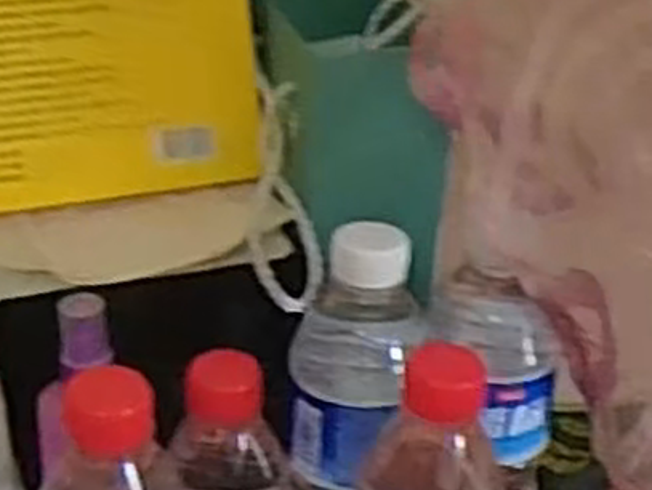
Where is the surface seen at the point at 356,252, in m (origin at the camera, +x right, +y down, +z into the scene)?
(0.012, 0.003, 0.506)

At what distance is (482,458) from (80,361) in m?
0.164

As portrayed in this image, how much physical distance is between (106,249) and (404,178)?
143 millimetres

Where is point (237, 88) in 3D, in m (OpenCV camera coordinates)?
(-0.043, -0.075, 0.598)

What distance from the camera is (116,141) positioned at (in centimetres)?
58.9

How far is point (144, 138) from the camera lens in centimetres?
59.3

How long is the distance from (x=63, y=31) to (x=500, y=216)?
8.89 inches

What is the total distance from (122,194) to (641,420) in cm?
26.4

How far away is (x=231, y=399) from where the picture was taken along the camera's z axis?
511 mm

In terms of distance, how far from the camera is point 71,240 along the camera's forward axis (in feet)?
1.798

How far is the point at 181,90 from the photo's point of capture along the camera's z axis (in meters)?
0.592

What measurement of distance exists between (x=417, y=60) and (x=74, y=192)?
0.185 metres

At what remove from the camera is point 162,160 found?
0.597 metres

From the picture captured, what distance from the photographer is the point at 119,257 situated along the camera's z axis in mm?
533

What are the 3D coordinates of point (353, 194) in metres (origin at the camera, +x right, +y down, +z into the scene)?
(0.013, -0.023, 0.572)

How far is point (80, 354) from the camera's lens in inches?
19.15

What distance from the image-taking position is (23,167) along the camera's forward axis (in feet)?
1.877
